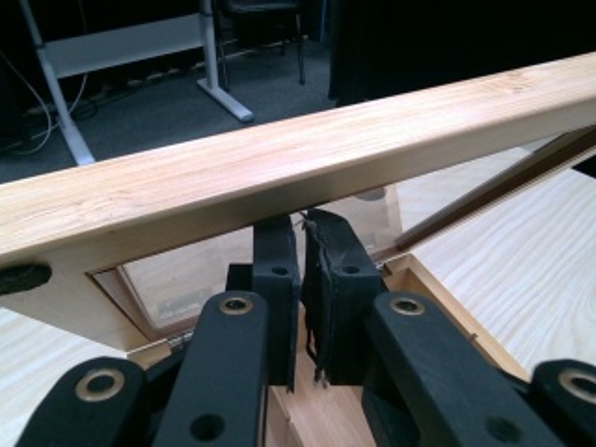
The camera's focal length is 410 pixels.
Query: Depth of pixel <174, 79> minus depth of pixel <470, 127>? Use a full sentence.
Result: Taking pixel <470, 127> as the reference, pixel <174, 79> is farther away by 2.192 m.
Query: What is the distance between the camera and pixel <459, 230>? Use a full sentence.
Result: Measured from the camera, pixel <459, 230> is 0.473 m away.
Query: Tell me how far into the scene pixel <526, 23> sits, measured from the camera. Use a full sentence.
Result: Pixel <526, 23> lies at roughly 1.021 m from the camera.
